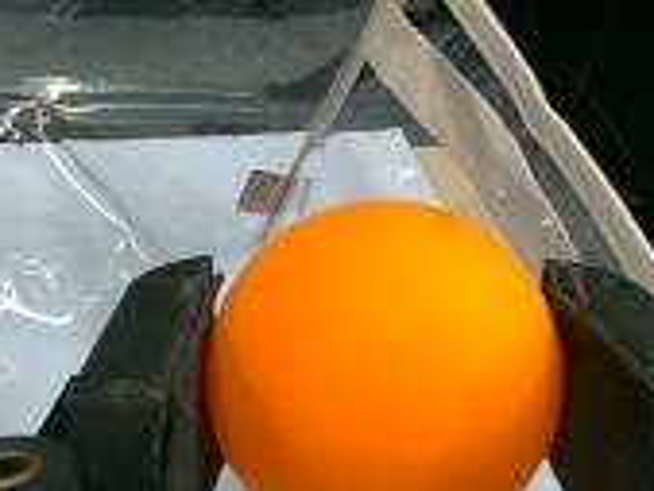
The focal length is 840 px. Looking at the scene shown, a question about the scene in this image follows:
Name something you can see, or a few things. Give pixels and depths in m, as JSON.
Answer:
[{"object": "ball", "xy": [381, 376], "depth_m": 0.084}]

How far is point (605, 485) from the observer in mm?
84

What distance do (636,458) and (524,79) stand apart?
19.4 cm

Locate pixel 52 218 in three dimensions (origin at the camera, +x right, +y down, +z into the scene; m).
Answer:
(-0.134, -0.013, 0.406)

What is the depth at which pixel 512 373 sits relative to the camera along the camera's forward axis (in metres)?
0.086

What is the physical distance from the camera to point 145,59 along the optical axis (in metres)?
0.367

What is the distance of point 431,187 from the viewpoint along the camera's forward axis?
1.761ft

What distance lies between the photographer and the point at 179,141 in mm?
474

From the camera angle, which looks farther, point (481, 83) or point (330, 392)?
point (481, 83)

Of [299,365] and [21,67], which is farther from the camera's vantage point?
[21,67]

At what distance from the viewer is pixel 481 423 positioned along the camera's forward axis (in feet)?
0.277

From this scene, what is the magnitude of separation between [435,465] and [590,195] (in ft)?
0.580

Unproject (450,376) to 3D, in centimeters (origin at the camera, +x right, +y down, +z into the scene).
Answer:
(1.2, 1.3, 8.4)

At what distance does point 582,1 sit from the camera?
4.622ft

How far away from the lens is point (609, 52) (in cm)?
144.5

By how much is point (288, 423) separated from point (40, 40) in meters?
0.290

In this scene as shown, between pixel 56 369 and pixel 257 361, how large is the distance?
301 mm

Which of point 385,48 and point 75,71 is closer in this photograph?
point 385,48
